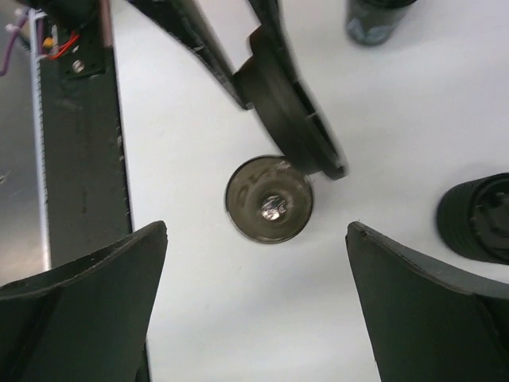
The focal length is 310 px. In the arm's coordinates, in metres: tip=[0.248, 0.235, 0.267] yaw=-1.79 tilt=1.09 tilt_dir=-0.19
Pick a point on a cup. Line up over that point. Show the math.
Cup: pixel (269, 208)
Where the gripper would land: (269, 241)
Offset right in the image ≈ 0.000 m
Offset up in the image ≈ 0.032 m
Image right, in the arm's axes = (cos(yaw), sin(yaw)) = (cos(-1.79), sin(-1.79)) = (-0.217, -0.976)
Image up, in the arm's axes = (-sin(yaw), cos(yaw)) = (0.976, -0.217)
Move = offset right × image right + offset up × image up = 0.000 × (-0.217, -0.976) + 0.032 × (0.976, -0.217) = (0.031, -0.007) m
Target = tip + move = (0.248, 0.235) + (0.031, -0.007) = (0.279, 0.228) m
Length of the move = √(0.031² + (-0.007)²) = 0.032 m
Lined up before moving (within 0.02 m)? 0.032 ≥ 0.02, so no
